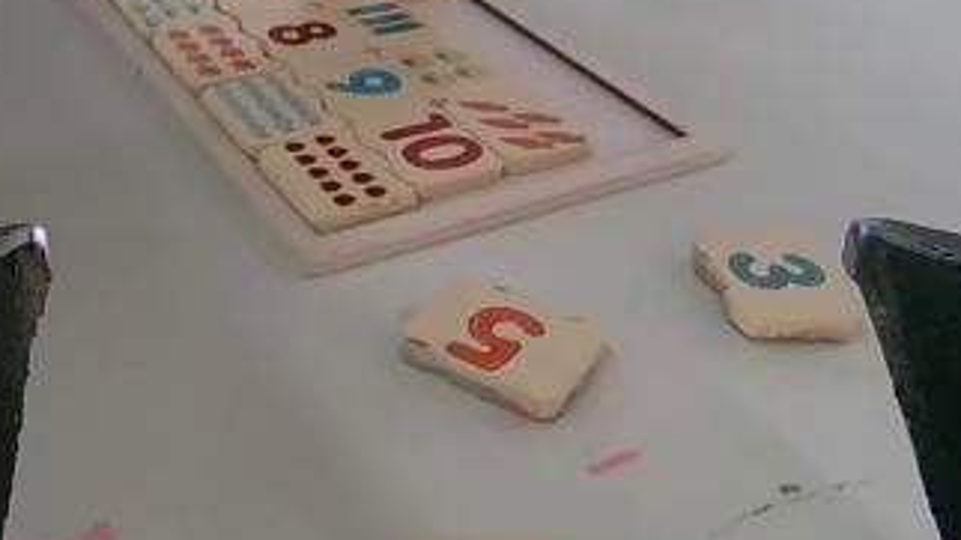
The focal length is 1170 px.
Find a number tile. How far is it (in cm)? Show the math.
Location: (511, 350)
Opposite edges: (416, 310), (585, 378)
Apparent span = sqrt((585 - 416)**2 + (378 - 310)**2) = 182 px
Real span ~ 3.6 cm
Depth = focal length * real span / apparent span = 1170 * 3.6 / 182 = 23.1 cm
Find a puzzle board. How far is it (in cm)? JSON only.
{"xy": [640, 141], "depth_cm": 31.1}
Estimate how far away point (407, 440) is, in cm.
21.4
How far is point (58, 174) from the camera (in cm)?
28.7
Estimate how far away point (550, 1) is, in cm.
38.6
